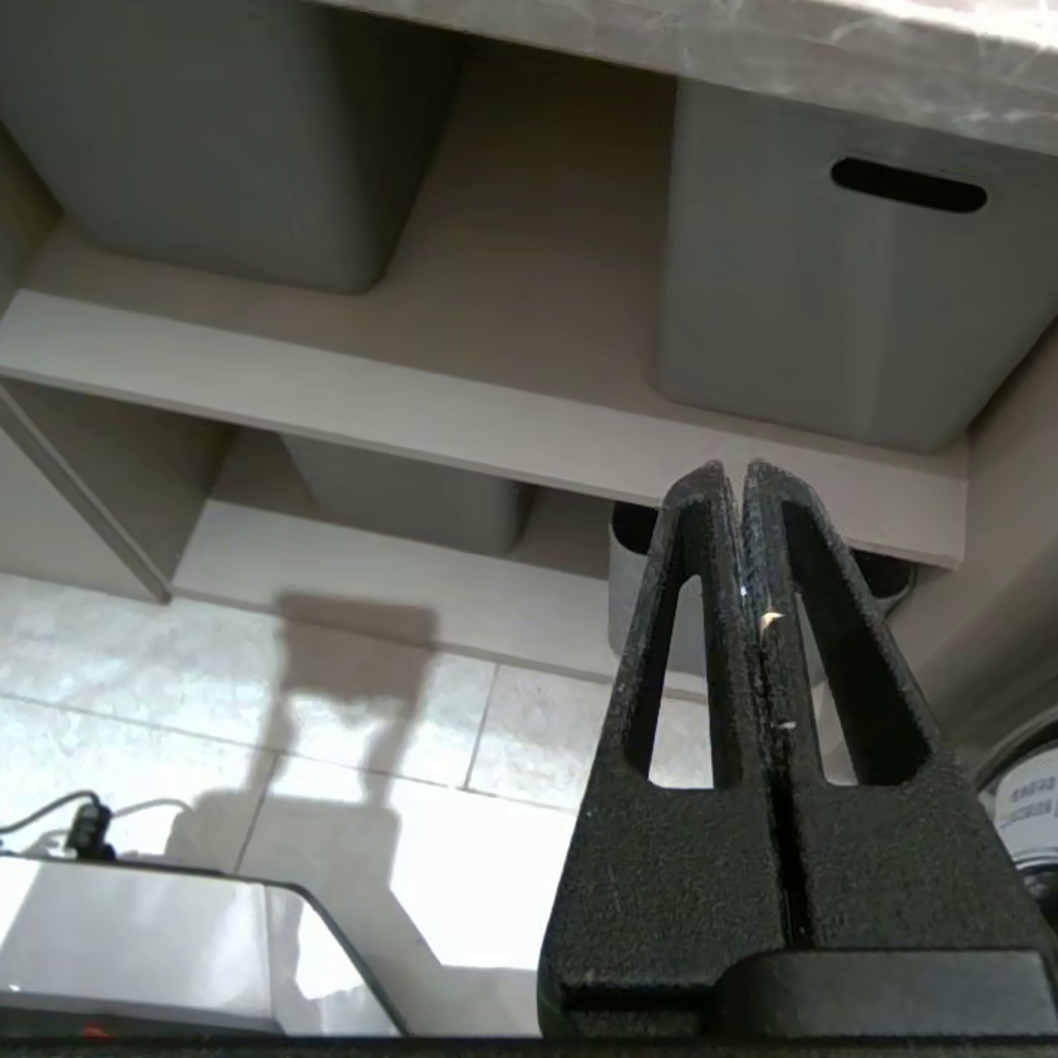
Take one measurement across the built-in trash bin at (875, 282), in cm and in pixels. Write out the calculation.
Actual size ~ 22.7 cm
Endpoints: (666, 238), (1051, 319)
Size in the image = sqrt((1051 - 666)**2 + (319 - 238)**2) = 393 px
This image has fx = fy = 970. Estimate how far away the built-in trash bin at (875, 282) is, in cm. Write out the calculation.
Distance from the camera = focal length * actual size / size in the image = 970 * 22.7 / 393 = 56.0 cm
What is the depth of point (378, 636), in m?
1.072
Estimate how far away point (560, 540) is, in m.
1.103
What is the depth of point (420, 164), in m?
0.763
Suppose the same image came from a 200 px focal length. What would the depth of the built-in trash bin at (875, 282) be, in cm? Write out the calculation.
Distance from the camera = focal length * actual size / size in the image = 200 * 22.7 / 393 = 11.6 cm
